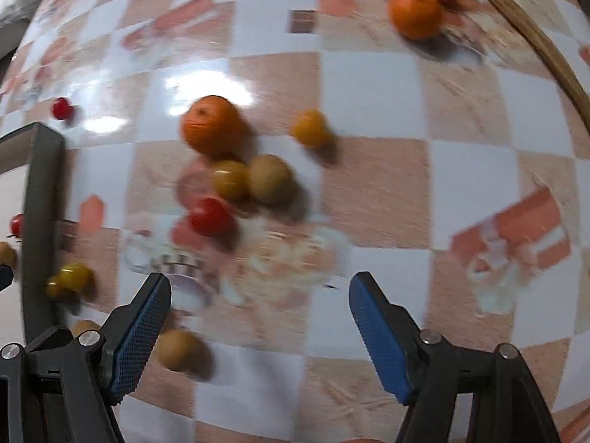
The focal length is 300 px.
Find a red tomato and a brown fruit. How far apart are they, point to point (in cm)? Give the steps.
Red tomato: at (211, 218), depth ≈ 15.9 cm
Brown fruit: at (270, 179), depth ≈ 14.9 cm
Difference in the image plane ≈ 3.7 cm
Depth difference = 15.9 - 14.9 = 1.0 cm
Total distance = √(difference in the image plane² + depth difference²) = √(3.7² + 1.0²) = 3.8 cm
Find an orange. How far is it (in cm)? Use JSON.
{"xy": [415, 10], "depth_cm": 14.0}
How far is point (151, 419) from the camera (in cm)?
16.3
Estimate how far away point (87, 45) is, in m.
0.248
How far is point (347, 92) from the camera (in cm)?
17.0
